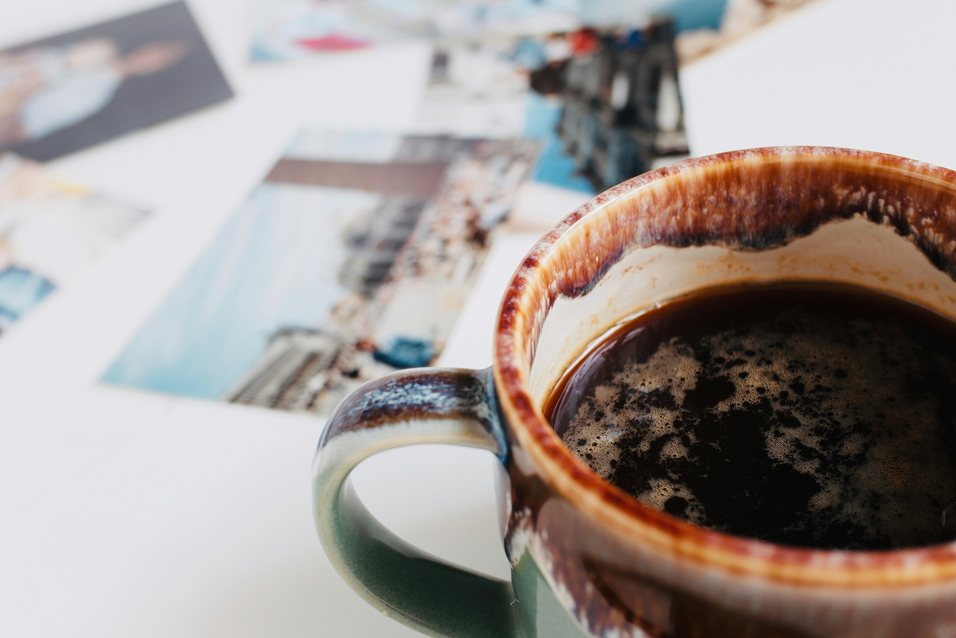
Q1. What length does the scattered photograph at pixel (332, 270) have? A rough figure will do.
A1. About 6 inches.

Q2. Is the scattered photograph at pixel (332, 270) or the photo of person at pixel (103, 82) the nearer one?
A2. The scattered photograph.

